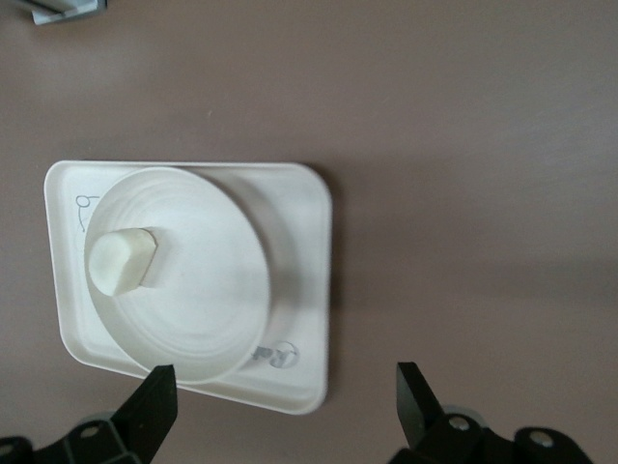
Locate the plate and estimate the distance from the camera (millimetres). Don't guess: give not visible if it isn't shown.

[208, 295], 349 millimetres

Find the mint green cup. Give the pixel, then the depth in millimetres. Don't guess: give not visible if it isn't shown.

not visible

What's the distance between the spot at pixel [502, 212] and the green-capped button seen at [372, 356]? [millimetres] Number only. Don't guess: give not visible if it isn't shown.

not visible

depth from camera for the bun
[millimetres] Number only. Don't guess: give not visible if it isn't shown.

336

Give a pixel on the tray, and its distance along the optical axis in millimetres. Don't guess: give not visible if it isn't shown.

[307, 243], 308 millimetres

